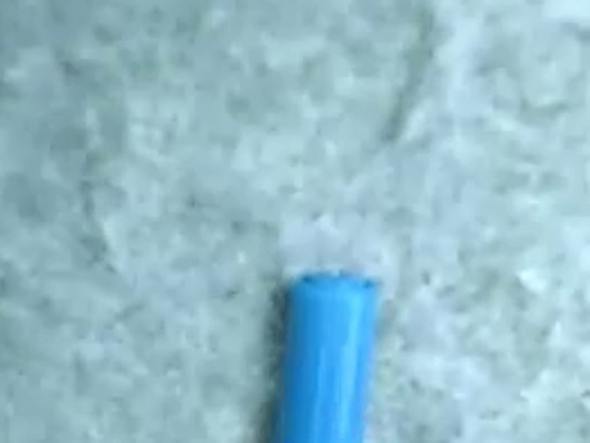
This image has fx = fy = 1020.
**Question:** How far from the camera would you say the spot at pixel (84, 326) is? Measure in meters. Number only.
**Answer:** 0.109

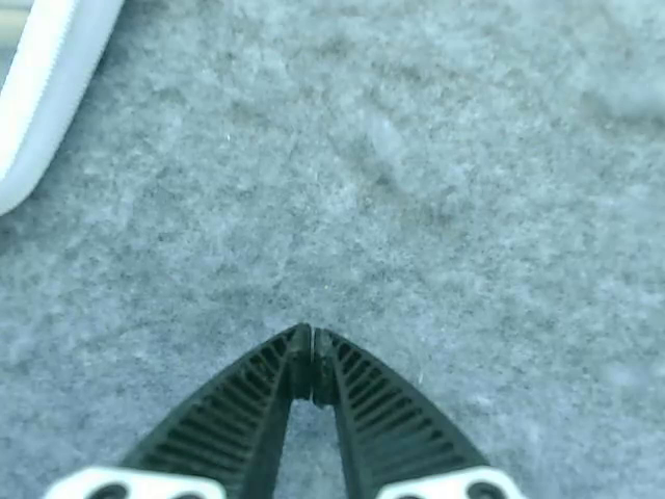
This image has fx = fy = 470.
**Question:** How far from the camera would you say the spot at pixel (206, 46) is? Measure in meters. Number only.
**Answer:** 0.151

